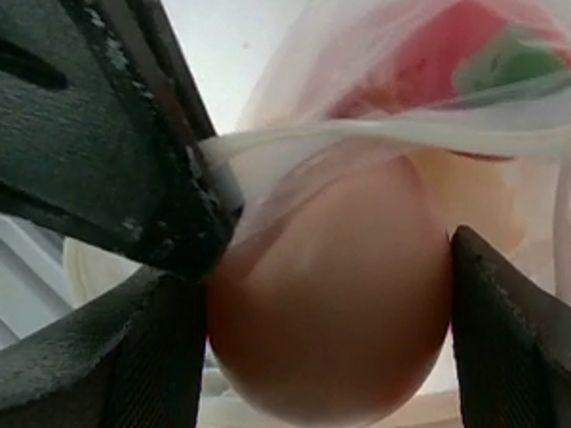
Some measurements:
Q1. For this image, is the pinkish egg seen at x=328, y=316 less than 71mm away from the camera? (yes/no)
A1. no

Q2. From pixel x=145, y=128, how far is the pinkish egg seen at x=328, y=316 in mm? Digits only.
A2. 54

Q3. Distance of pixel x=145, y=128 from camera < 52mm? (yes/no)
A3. no

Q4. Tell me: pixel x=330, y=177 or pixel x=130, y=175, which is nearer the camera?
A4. pixel x=130, y=175

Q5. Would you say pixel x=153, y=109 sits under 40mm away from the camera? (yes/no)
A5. no

